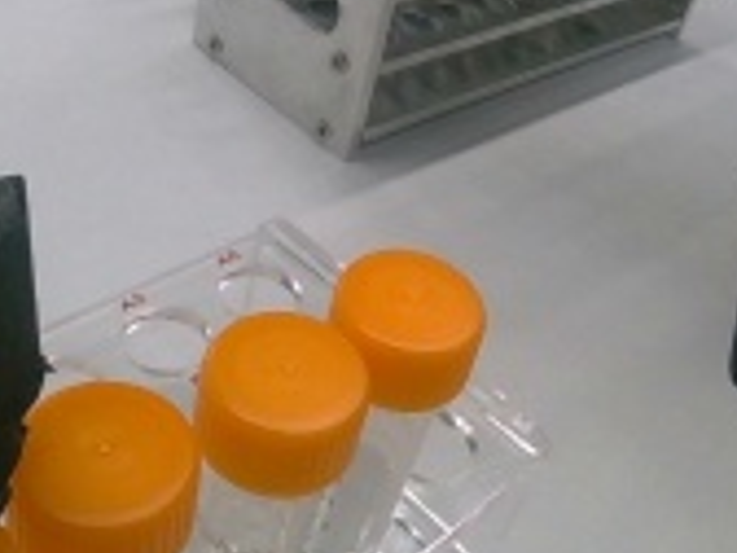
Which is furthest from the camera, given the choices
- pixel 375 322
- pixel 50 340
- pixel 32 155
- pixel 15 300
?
pixel 32 155

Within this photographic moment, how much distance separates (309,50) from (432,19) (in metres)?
0.047

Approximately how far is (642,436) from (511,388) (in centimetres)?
4.0

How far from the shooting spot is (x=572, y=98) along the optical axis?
0.438 m

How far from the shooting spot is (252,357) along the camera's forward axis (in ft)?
0.376

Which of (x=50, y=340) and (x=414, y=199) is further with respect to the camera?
(x=414, y=199)

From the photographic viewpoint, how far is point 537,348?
31.0 cm

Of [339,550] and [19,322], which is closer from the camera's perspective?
[19,322]

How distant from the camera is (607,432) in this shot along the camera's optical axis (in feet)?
0.948

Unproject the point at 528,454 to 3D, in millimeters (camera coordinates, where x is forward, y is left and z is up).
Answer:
(180, -29, -32)

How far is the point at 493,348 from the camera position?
30.6cm

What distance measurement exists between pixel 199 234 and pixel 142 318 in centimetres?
13.1

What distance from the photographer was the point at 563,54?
438 mm

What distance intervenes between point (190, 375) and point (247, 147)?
19.1 centimetres

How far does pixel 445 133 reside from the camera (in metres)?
0.395

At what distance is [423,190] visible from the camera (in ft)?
1.186

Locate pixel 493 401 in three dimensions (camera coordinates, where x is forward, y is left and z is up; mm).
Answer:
(186, -23, -24)

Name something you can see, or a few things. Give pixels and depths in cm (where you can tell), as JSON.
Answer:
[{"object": "clear rack", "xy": [458, 493]}, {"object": "capped tubes", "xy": [282, 401], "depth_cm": 11.1}]
